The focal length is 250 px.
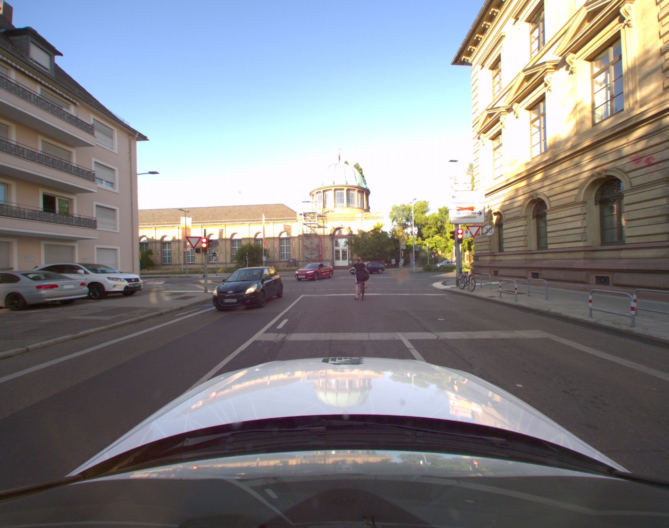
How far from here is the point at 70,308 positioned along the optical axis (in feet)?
29.6

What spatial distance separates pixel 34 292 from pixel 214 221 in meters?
44.7

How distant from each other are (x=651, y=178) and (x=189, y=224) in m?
52.6

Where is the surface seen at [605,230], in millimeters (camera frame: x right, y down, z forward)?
(10430, -1254, 9811)

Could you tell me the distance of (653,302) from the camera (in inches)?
290

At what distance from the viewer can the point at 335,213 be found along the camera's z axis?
163 feet

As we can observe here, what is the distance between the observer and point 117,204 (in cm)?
1712

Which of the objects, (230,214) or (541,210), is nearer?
(541,210)

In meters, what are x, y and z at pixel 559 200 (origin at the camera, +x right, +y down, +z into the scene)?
(9.66, -2.69, 10.95)

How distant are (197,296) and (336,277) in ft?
46.6

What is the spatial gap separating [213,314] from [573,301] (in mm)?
11498

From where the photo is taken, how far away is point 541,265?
38.9 ft

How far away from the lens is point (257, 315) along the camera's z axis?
761 centimetres

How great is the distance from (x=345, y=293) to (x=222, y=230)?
44.7 m

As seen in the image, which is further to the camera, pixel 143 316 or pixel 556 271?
pixel 556 271

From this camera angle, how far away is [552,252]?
1141 cm

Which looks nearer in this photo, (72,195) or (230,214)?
(72,195)

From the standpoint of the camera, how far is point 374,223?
157 ft

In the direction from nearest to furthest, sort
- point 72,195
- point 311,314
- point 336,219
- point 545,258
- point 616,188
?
point 311,314
point 616,188
point 545,258
point 72,195
point 336,219

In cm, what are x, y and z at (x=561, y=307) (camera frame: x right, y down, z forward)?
(632, 128, 713)

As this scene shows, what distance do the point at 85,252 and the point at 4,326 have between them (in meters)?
10.7

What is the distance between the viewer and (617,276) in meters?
8.63

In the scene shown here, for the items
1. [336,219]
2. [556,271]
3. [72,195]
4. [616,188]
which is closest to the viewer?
[616,188]
